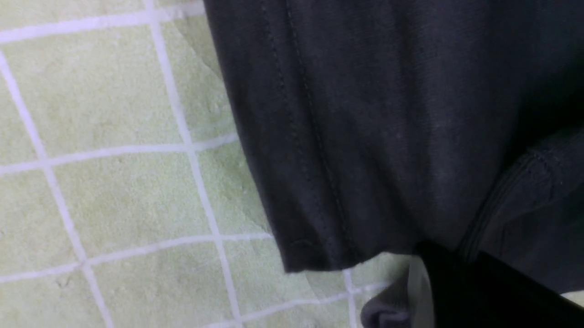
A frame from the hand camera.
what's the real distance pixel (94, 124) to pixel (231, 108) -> 4.6 cm
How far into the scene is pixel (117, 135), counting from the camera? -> 13.6 cm
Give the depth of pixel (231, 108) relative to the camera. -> 12.7 cm
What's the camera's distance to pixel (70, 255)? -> 15.2 cm
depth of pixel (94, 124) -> 13.3 cm
